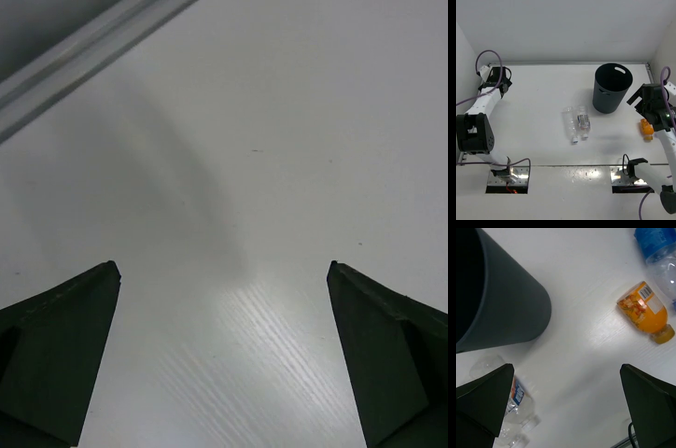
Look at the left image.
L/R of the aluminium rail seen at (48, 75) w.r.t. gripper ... Left
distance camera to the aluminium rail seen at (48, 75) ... 29.4 centimeters
